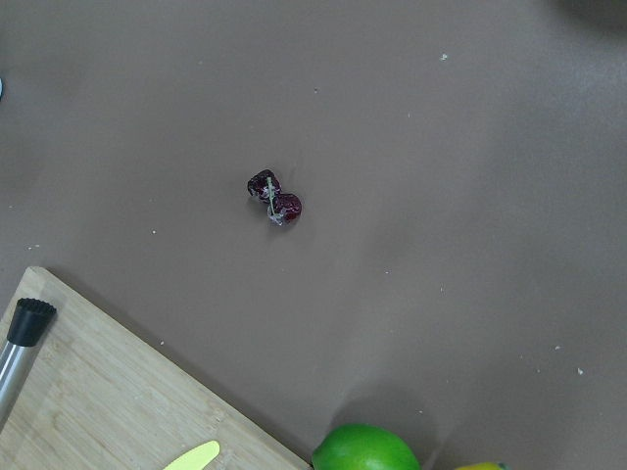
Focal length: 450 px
Query: Would you say the surface at x=243, y=241 is behind the surface at x=60, y=94, depth-wise, from the camera's view? Write 1 for yes and 0 for no.
Result: 0
Query: Given the surface at x=232, y=390 and the surface at x=127, y=185, return the one closer to the camera.
Result: surface at x=232, y=390
Query: which one is more distant the surface at x=366, y=386 or the surface at x=283, y=126
Result: surface at x=283, y=126
Query: Does the surface at x=237, y=288 sit beyond the 20 centimetres mark from the camera? Write 1 for yes and 0 for no.
Result: 1
